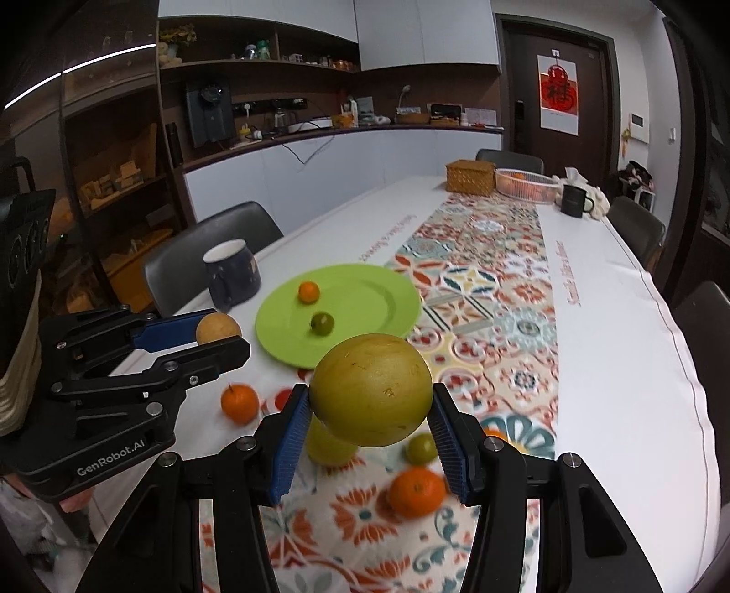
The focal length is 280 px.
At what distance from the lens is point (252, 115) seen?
1255mm

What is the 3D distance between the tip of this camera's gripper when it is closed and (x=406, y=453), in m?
0.117

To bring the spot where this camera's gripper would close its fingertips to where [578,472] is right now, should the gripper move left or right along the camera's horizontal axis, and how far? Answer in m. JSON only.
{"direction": "right", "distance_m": 0.058}

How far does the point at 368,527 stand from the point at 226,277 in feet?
1.256

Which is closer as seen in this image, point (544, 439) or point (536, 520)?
point (536, 520)

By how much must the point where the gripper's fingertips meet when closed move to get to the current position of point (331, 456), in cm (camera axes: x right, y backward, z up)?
(-3.0, -6.5, -7.2)

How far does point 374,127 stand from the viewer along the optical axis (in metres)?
1.695

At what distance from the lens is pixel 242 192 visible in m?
1.004

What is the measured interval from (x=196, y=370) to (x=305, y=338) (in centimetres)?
23.3

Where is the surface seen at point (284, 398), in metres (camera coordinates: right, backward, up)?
(-0.088, -0.277, -0.089)

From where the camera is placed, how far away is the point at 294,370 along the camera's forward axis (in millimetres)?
308

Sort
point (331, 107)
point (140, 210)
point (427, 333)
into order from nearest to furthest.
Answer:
point (427, 333), point (140, 210), point (331, 107)

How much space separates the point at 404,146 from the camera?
1.807 metres

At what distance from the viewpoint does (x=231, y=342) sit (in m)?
0.135

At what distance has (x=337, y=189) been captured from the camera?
1535 mm

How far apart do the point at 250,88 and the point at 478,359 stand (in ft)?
6.105

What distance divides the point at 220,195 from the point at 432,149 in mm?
1494

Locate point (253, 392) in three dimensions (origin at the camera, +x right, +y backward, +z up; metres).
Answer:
(-0.115, -0.257, -0.078)

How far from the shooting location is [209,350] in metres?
0.122

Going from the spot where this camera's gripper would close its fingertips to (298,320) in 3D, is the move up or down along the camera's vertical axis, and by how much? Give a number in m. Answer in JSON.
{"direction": "up", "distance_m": 0.027}

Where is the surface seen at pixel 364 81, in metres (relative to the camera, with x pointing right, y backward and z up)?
(-0.038, -1.799, 1.983)

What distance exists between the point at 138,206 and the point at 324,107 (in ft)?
5.074

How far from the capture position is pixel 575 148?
4.952 feet

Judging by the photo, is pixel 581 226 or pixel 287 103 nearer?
pixel 581 226

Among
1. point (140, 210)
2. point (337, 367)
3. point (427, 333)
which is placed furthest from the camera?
point (140, 210)

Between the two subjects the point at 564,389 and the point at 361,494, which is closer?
the point at 361,494

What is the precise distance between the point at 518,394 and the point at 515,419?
32 mm
